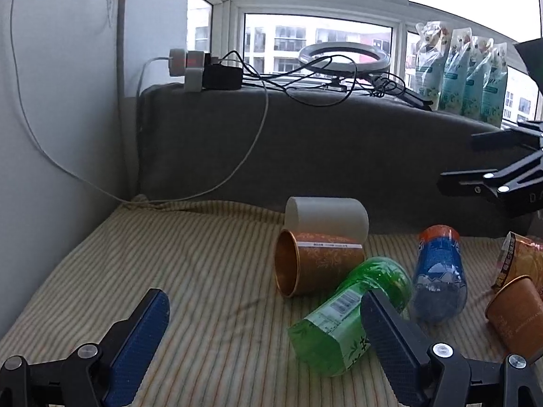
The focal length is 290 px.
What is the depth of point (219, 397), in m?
0.191
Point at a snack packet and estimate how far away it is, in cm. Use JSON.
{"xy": [456, 65], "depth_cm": 48.2}
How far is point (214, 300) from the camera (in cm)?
29.3
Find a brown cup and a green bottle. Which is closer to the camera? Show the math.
Brown cup: pixel (308, 261), depth ~ 26.8 cm
Green bottle: pixel (329, 339), depth ~ 19.3 cm
Comparison: 19.3 < 26.8
Answer: green bottle
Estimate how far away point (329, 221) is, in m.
0.333
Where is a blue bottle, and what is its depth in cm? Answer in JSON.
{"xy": [440, 288], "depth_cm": 23.9}
